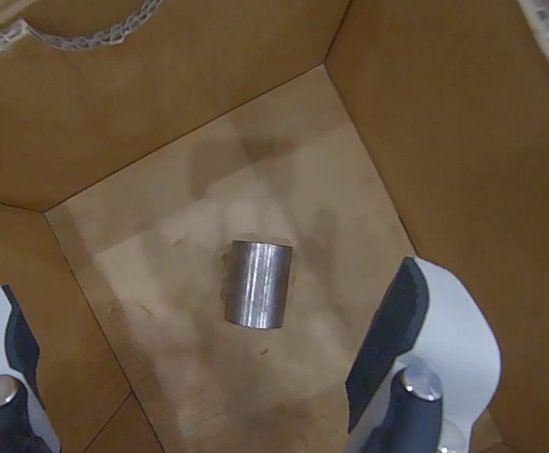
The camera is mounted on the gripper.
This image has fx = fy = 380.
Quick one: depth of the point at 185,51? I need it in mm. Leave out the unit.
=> 168
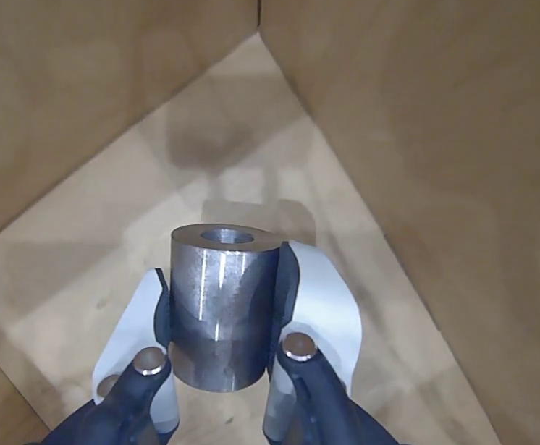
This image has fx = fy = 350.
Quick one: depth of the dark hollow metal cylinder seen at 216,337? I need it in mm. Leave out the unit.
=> 108
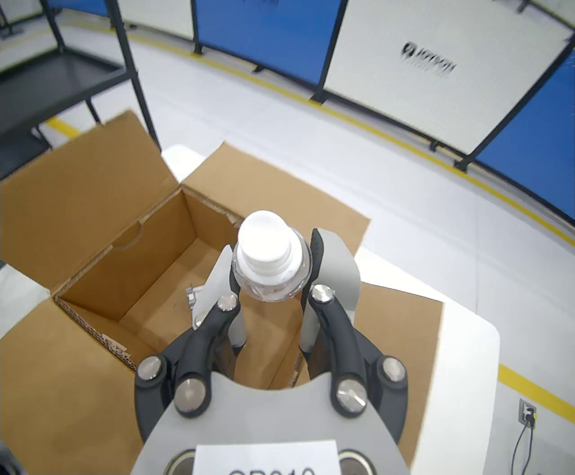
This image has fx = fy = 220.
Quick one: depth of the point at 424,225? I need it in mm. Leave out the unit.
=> 1478
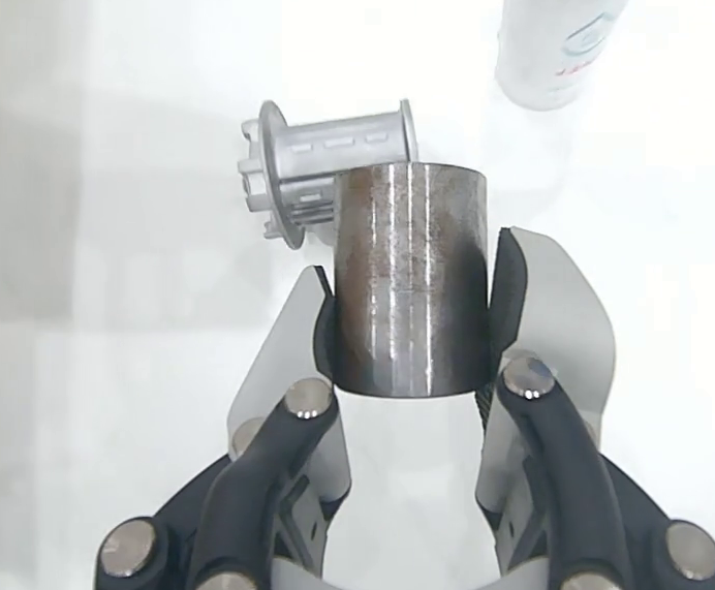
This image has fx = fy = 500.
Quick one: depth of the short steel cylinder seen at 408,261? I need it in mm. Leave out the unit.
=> 109
